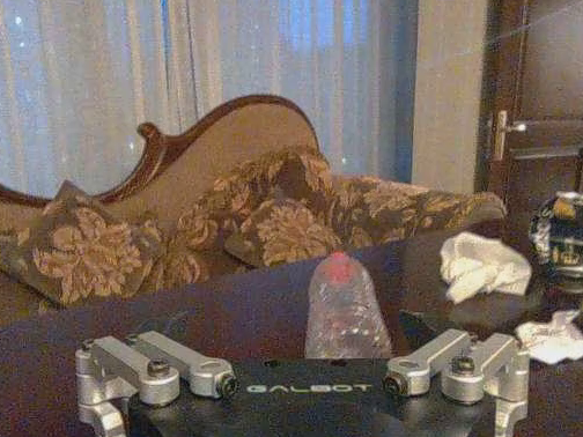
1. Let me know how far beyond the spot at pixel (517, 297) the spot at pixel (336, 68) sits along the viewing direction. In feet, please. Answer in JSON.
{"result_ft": 7.9}
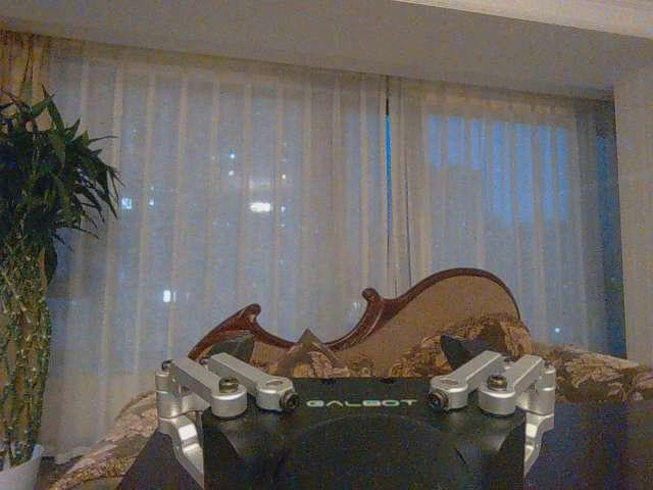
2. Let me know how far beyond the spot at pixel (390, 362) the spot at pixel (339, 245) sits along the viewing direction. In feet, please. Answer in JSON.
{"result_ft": 2.7}
